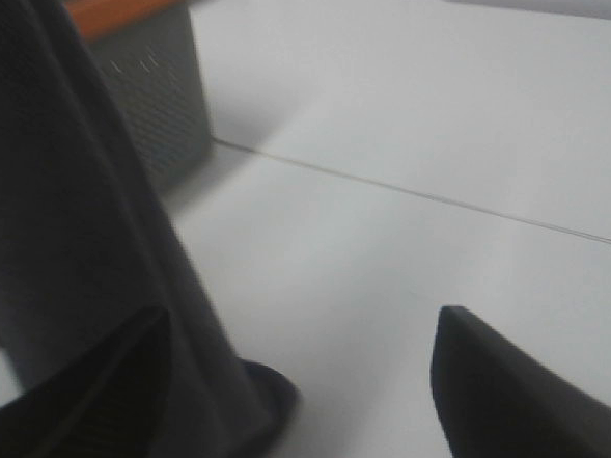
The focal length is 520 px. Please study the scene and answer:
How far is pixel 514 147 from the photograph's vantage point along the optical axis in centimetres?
49.9

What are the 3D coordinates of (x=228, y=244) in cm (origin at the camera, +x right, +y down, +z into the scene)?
(-6.1, 1.2, 41.4)

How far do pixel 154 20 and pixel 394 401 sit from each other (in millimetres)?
312

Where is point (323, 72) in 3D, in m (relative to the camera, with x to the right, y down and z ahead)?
(0.023, -0.203, 0.665)

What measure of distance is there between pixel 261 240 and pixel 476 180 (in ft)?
0.652

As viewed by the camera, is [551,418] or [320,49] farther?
[320,49]

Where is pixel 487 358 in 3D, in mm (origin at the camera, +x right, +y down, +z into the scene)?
(32, 23, 94)

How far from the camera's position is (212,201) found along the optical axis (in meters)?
0.459

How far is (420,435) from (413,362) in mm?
46

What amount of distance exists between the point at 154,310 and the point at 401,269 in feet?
0.940

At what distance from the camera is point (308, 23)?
2.686 ft

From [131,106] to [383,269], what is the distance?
0.225 m

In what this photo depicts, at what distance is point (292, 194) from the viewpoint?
1.513 feet

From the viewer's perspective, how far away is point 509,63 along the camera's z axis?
2.154 ft

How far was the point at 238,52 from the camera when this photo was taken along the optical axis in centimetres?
73.3

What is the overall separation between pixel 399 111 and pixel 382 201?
169mm

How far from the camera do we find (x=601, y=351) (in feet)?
1.043

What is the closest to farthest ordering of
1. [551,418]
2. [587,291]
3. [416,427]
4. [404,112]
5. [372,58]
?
[551,418], [416,427], [587,291], [404,112], [372,58]

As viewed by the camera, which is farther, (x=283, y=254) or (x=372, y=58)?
(x=372, y=58)

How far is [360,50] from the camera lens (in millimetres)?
716

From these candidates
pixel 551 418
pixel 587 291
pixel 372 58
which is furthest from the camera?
pixel 372 58

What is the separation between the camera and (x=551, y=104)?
0.566 metres

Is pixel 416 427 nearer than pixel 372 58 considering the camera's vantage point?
Yes
